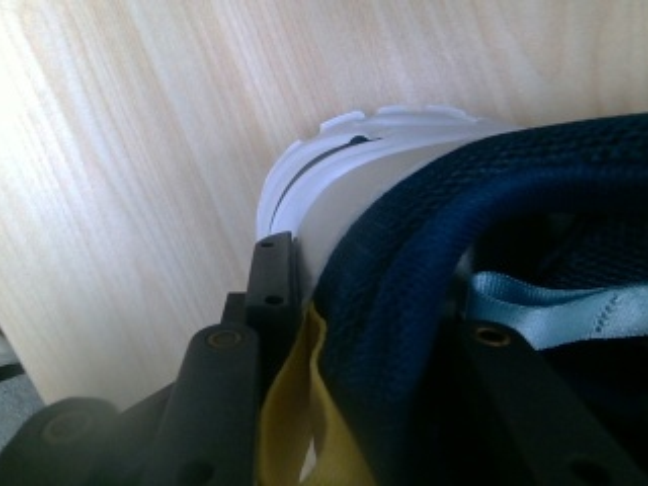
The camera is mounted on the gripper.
So how far away from us is the spot at pixel (x=260, y=65) in this picture? No need to be exact.

16 centimetres.

How far away from the viewer does the spot at pixel (x=507, y=367) sit? No need to be exact.

Estimated at 7 centimetres.

What's the camera depth reading for the spot at pixel (x=138, y=128)? No need to be exact.

Approximately 16 centimetres.

